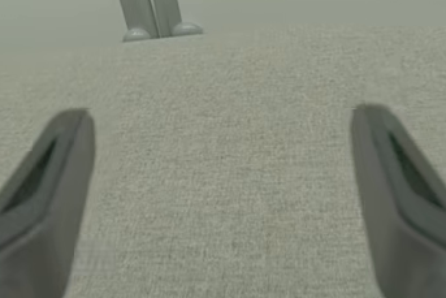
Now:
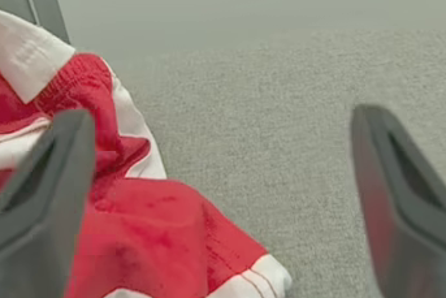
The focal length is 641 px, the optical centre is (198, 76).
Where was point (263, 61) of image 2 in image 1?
[403, 39]
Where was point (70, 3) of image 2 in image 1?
out of view
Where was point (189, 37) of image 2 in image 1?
[300, 12]
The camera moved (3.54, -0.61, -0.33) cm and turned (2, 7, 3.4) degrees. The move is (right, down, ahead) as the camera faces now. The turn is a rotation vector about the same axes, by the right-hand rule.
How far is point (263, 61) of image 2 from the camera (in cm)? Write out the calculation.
In image 1: (403, 39)
Lens distortion: small
Corrected for the turn = (403, 39) rotated by (-2, -7, -3.4) degrees = (318, 53)
Disparity in x = 318 - 263 = 55 px
Pixels from centre = 318 - 198 = 120 px
Depth = (focal length · move right - pixels from centre · move ahead) / disparity = (641 · 3.54 - 120 · (-0.33)) / 55 = (2269.14 - (-39.6)) / 55 = 2308.74 / 55 = 42.0 cm
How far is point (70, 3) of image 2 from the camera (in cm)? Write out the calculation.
In image 1: out of view, so can't triangulate
Depth by eye ≈ 78.3 cm
